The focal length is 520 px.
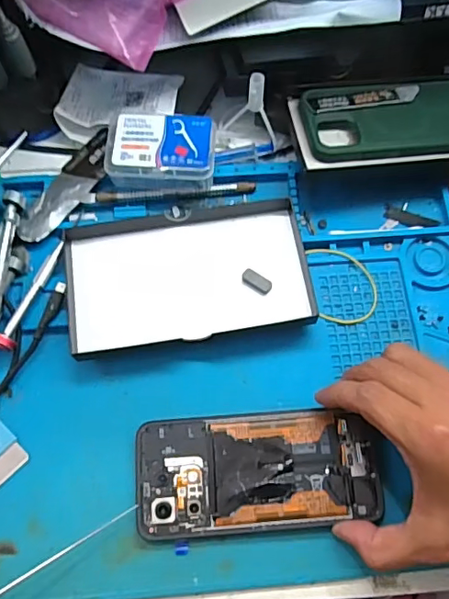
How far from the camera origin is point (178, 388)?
1.217 feet

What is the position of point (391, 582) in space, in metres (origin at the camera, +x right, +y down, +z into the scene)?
(0.108, 0.183, 0.317)

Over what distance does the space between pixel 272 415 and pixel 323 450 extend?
1.66 inches

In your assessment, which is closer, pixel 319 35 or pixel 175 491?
pixel 175 491

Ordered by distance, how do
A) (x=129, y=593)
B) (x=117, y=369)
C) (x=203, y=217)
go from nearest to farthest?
(x=129, y=593), (x=117, y=369), (x=203, y=217)

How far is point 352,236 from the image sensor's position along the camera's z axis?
1.369 feet

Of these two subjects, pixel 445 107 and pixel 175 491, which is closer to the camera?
pixel 175 491

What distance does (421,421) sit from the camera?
0.275 meters

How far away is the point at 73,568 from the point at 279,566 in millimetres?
131

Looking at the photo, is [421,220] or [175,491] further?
[421,220]

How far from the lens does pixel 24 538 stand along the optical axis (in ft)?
1.088

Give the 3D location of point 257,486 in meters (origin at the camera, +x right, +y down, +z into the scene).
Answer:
(0.022, 0.123, 0.330)

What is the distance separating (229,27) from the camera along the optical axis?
396 millimetres

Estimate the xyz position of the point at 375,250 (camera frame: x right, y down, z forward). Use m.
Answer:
(0.121, -0.039, 0.413)

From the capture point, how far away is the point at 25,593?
318 mm

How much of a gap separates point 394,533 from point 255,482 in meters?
0.091

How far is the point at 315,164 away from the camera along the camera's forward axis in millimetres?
395

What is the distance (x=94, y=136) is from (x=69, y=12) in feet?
0.295

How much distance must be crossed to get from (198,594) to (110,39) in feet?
1.278

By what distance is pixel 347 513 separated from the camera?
1.061 feet

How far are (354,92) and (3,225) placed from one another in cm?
30.0

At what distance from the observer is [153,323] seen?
0.377m

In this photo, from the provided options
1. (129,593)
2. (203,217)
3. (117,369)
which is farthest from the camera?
(203,217)
